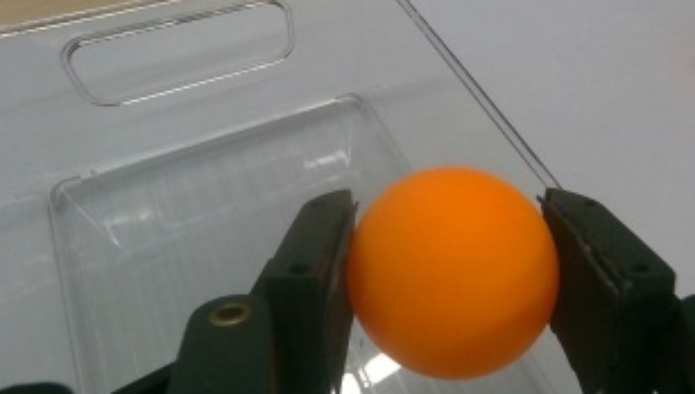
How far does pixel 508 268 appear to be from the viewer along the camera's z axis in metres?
0.069

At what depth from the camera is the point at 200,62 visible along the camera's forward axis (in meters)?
0.279

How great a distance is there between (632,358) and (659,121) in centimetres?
24.4

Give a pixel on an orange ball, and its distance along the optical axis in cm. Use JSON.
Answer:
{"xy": [453, 268], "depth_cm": 6.8}

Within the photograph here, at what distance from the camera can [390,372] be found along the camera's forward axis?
0.187 meters

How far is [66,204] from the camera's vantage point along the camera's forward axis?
23.1 centimetres

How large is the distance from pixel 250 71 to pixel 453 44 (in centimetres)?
12.0

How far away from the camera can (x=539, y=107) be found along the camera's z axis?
0.263 metres

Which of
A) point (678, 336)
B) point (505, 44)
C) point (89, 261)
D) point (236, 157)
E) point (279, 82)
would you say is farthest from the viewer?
point (505, 44)

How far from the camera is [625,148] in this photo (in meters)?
0.247

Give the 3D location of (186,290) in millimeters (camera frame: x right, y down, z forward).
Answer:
(-65, 38, 208)

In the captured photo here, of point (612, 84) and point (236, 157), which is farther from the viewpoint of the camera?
point (612, 84)

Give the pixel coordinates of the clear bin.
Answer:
(193, 98)

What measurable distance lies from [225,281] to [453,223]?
0.519ft

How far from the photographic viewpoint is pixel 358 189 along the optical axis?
23.4 centimetres

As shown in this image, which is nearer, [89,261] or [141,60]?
[89,261]

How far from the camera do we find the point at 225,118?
0.257m

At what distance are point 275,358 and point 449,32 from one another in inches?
10.68

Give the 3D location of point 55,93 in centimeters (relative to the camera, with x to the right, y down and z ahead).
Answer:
(-14.6, -5.2, 26.4)
